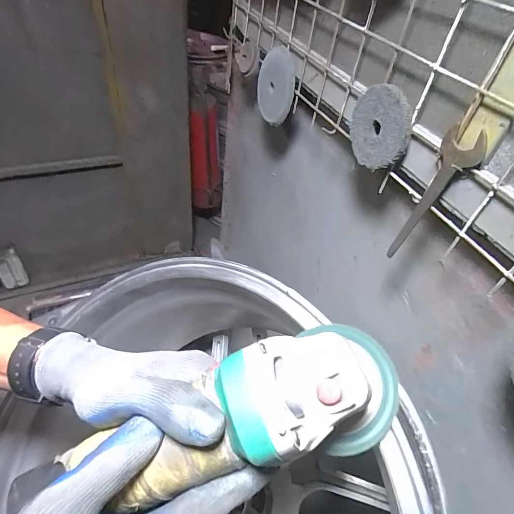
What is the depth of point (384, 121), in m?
0.378
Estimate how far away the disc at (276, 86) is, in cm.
56.5
